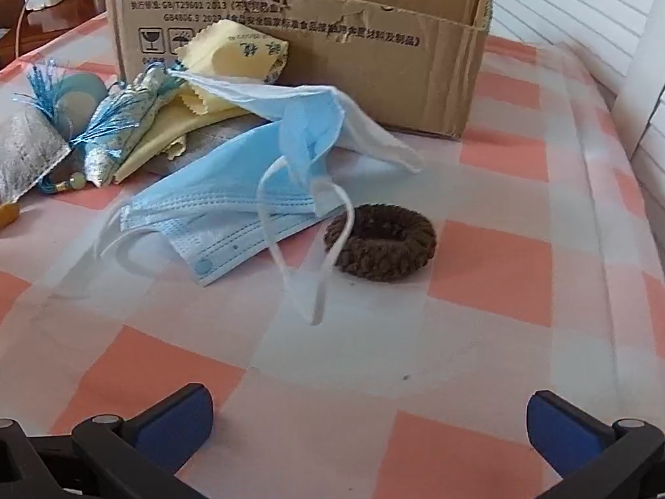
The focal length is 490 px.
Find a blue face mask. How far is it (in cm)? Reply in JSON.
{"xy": [243, 194], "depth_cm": 21.4}
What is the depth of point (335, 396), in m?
0.17
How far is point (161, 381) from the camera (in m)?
0.16
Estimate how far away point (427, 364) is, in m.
0.18
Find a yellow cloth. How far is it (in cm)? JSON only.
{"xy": [225, 48], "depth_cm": 24.3}
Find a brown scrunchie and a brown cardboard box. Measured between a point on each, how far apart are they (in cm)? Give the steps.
Brown scrunchie: at (389, 244), depth: about 20.7 cm
Brown cardboard box: at (389, 31), depth: about 25.3 cm
Offset across the image: about 12.6 cm
Depth offset = 25.3 - 20.7 = 4.6 cm
Distance = sqrt(offset across the image^2 + depth offset^2) = sqrt(12.6^2 + 4.6^2) = 13.4 cm
